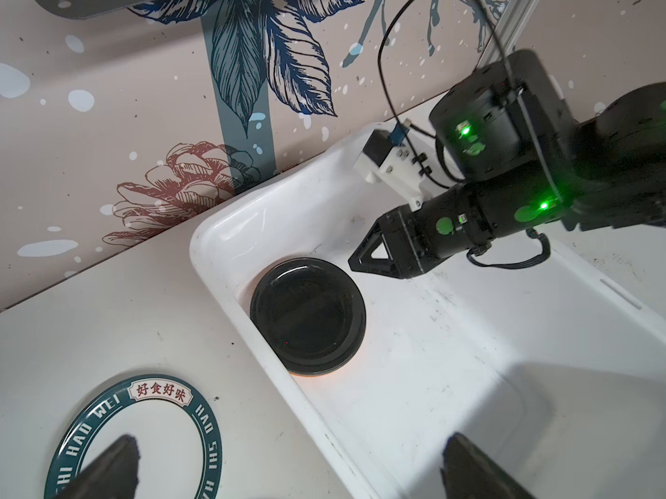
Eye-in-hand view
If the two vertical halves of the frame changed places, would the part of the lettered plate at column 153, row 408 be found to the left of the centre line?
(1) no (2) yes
1
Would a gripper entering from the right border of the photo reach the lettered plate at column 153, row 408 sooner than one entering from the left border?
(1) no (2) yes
1
